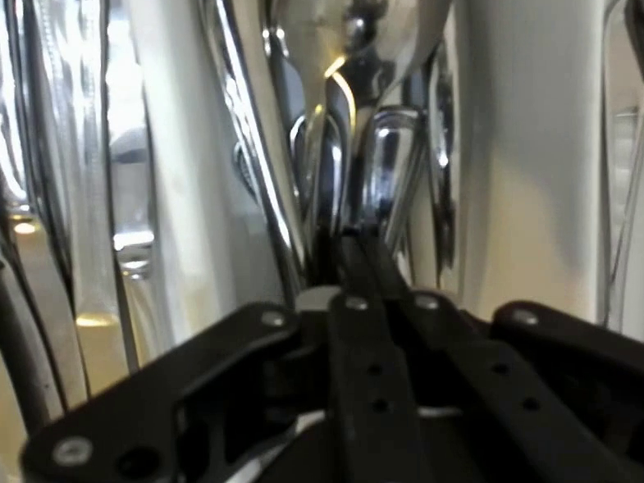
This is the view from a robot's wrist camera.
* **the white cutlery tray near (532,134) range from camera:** 6.2 inches
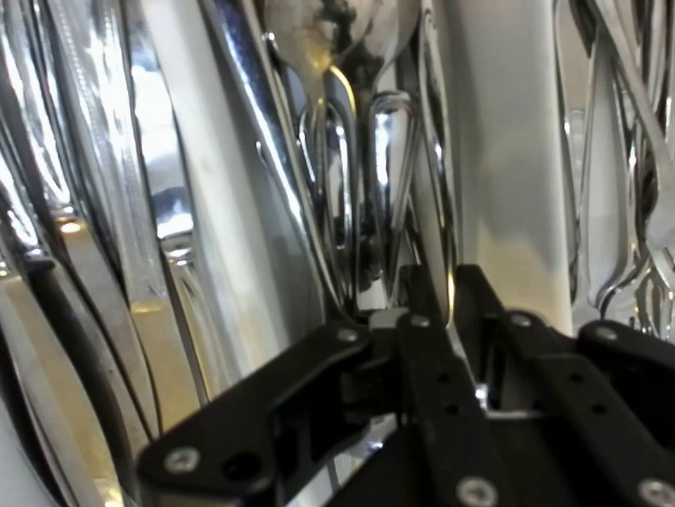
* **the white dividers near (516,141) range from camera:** 5.9 inches
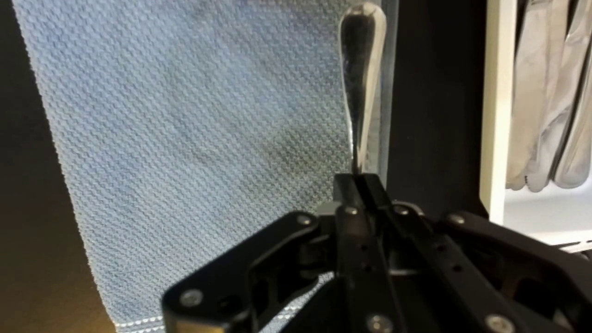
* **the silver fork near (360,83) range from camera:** 6.1 inches
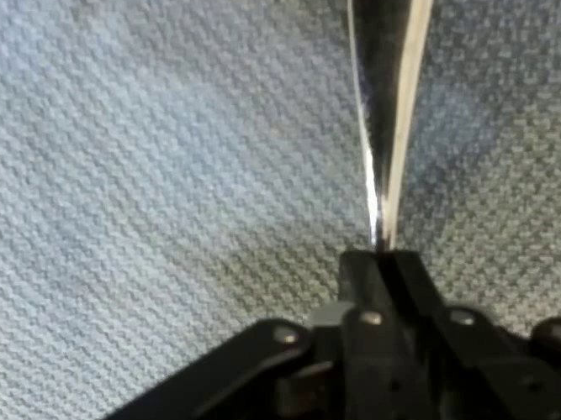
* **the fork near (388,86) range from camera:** 6.3 inches
